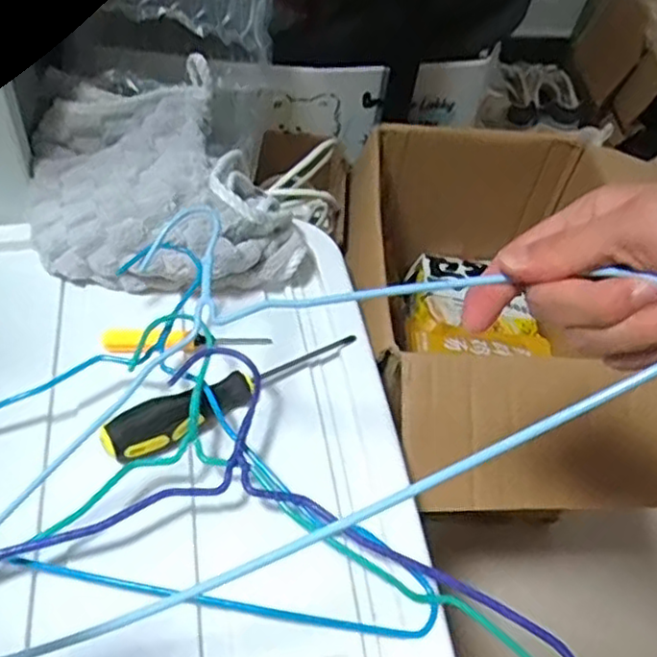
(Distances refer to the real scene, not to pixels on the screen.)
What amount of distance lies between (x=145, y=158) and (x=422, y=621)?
0.427m

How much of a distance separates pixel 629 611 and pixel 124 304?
1.960ft

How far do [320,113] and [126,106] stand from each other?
251mm

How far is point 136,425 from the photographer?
1.501 ft

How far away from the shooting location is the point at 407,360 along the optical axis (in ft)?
1.778

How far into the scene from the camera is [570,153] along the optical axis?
777 millimetres

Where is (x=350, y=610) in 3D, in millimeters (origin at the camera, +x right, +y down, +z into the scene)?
(13, 172, 416)

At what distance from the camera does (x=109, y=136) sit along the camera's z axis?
602 millimetres

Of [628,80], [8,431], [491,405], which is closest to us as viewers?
[8,431]

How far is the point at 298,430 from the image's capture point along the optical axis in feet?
1.629

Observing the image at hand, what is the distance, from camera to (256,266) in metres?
0.567

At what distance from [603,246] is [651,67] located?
1127 mm

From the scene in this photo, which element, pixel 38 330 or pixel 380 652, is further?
pixel 38 330

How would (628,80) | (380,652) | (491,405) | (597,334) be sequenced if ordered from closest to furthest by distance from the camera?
(597,334), (380,652), (491,405), (628,80)

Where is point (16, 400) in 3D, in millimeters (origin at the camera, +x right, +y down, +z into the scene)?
(-226, 52, 494)

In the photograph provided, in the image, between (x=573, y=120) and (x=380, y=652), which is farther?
(x=573, y=120)

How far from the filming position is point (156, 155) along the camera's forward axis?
0.590 metres

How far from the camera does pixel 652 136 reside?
1271 millimetres

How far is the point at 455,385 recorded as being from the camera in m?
0.538

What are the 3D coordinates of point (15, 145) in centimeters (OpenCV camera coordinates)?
(-25.5, -14.9, 55.7)

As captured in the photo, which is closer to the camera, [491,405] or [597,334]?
[597,334]

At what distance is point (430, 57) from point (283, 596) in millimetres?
568

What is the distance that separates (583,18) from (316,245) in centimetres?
106.6
